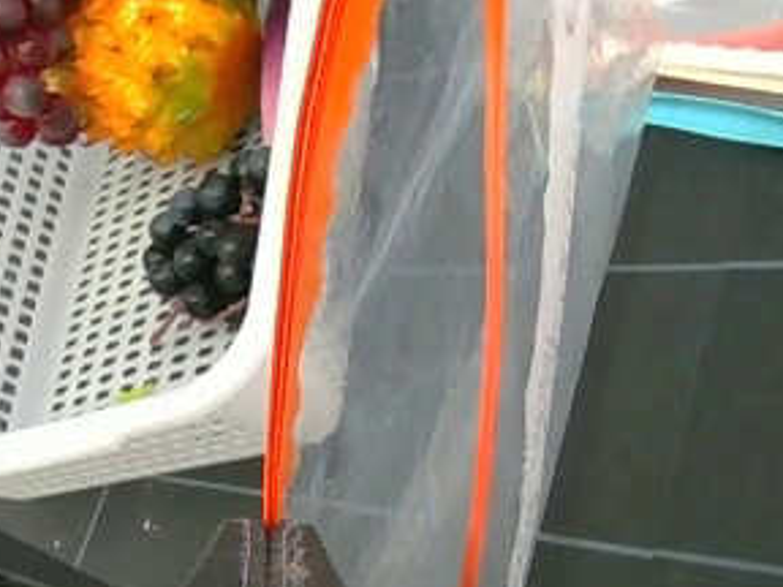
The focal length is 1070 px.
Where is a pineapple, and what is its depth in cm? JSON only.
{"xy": [164, 39], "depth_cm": 48.4}
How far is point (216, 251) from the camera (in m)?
0.46
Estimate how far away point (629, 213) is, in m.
0.41
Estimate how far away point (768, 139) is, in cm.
38.0
